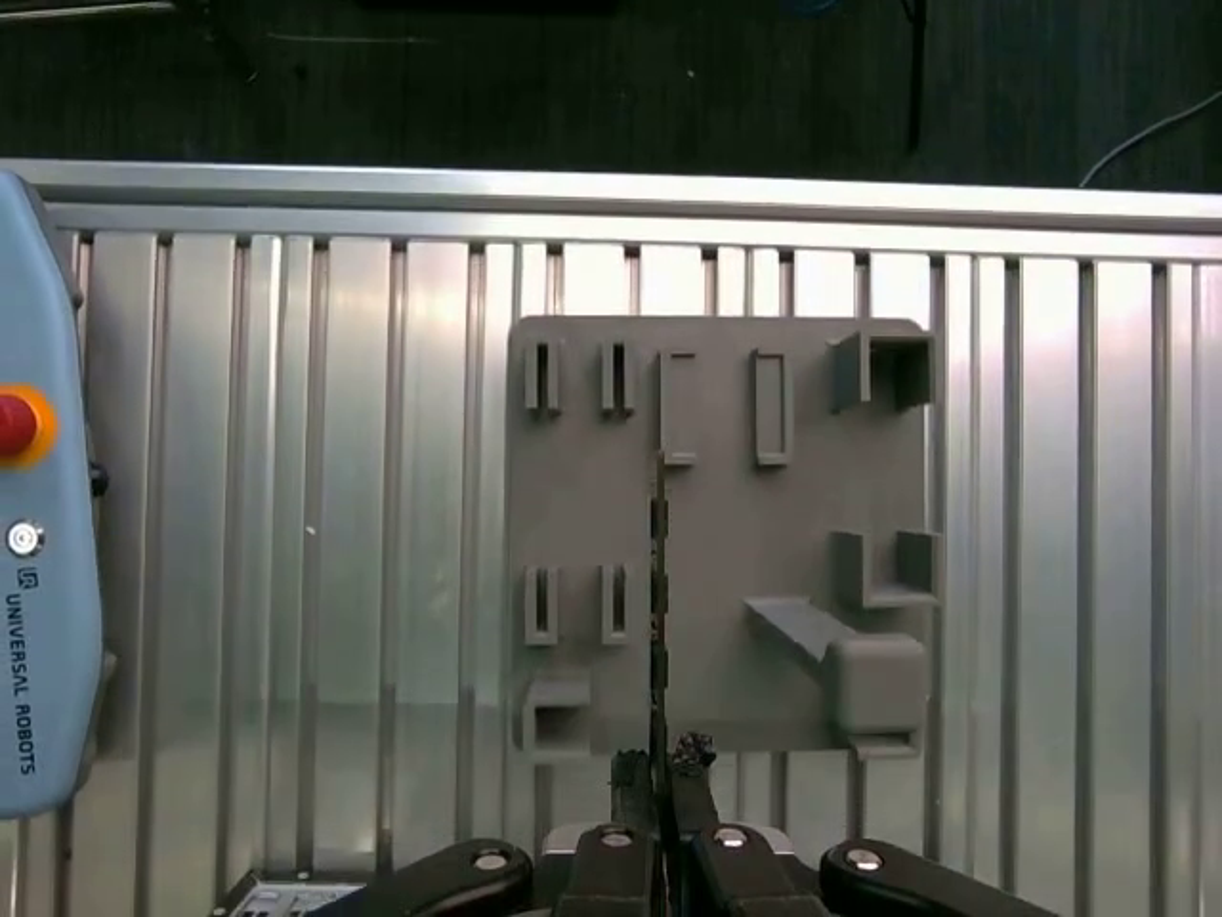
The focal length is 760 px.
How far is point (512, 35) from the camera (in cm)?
117.4
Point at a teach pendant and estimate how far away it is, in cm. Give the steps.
Location: (39, 575)
Edges: (57, 234), (57, 809)
Apparent size = 809 − 234 = 575 px
Actual size ≈ 26.3 cm
Depth = focal length × actual size / apparent size = 760 × 26.3 / 575 = 34.8 cm
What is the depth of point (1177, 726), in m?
0.387
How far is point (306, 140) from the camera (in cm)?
116.1
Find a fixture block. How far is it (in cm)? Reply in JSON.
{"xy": [726, 537], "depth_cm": 37.7}
